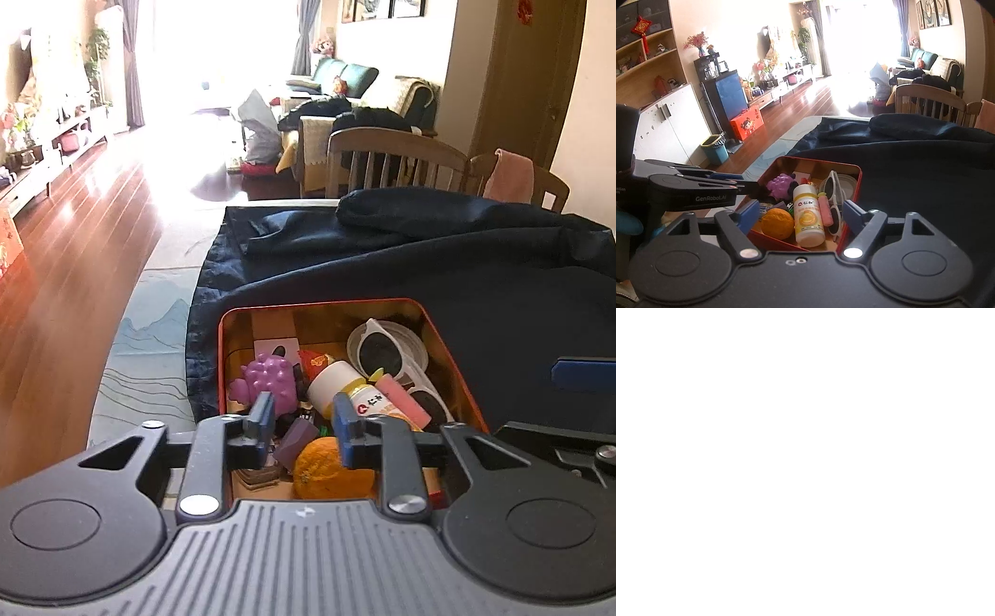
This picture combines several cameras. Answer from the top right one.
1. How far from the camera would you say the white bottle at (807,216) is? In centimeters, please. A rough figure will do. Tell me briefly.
Relative to the camera, the white bottle at (807,216) sits at a depth of 26 cm.
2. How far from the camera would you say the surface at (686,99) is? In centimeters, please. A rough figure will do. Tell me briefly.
Relative to the camera, the surface at (686,99) sits at a depth of 155 cm.
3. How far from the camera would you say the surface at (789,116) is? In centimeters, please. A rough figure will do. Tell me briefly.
Relative to the camera, the surface at (789,116) sits at a depth of 265 cm.
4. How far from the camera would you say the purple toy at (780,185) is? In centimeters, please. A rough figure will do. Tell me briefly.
Relative to the camera, the purple toy at (780,185) sits at a depth of 33 cm.
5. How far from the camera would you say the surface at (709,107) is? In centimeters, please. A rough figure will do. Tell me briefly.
Relative to the camera, the surface at (709,107) sits at a depth of 193 cm.
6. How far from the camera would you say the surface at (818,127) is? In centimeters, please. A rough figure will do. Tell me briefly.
Relative to the camera, the surface at (818,127) sits at a depth of 59 cm.
